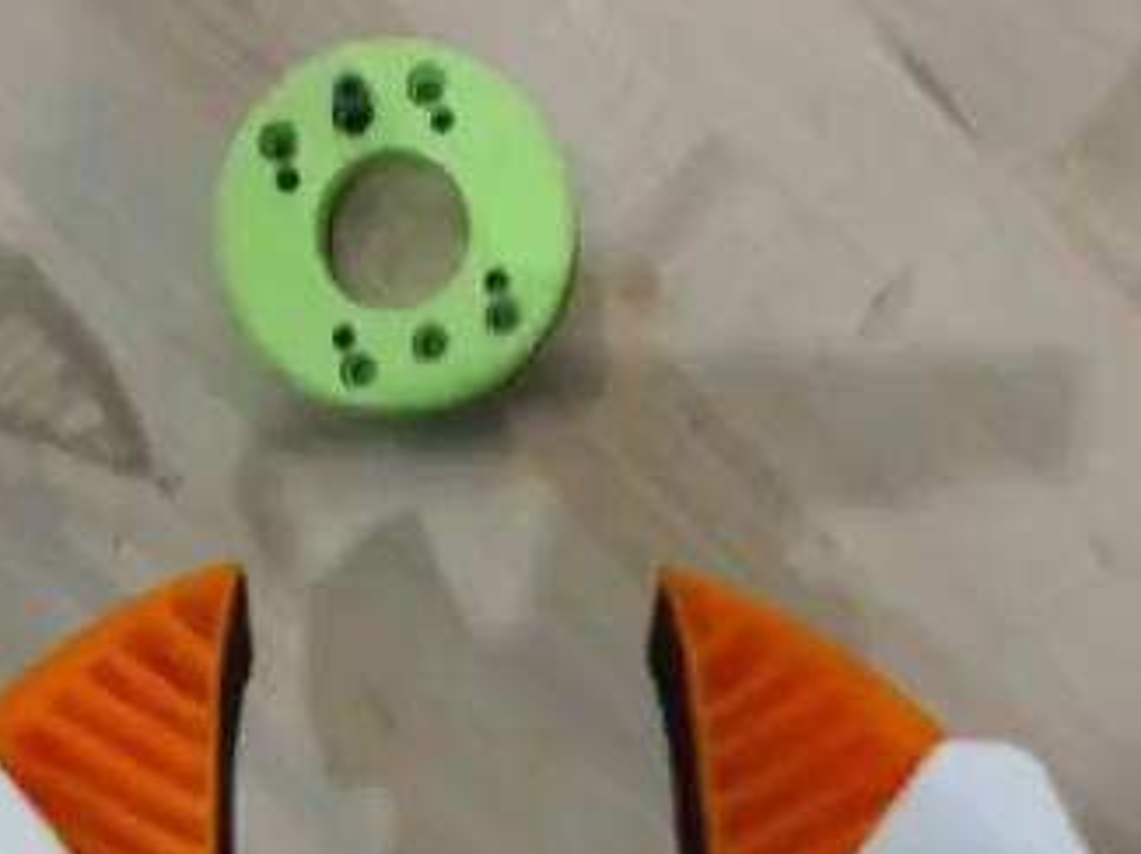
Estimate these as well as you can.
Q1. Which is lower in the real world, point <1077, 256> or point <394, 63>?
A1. point <1077, 256>

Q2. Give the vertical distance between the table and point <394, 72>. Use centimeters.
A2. ~2.0 cm

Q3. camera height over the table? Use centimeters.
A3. ~34.4 cm

